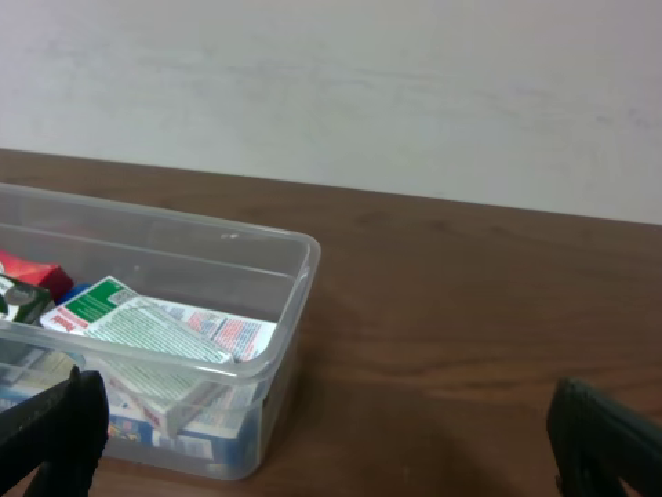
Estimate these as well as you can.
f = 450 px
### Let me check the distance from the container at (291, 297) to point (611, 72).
Around 19.6 inches

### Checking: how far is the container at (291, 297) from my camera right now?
Around 9.7 inches

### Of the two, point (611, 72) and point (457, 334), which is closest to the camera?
Point (457, 334)

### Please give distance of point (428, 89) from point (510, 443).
Around 16.1 inches

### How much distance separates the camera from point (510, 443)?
Around 11.3 inches

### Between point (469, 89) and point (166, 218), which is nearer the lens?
Point (166, 218)

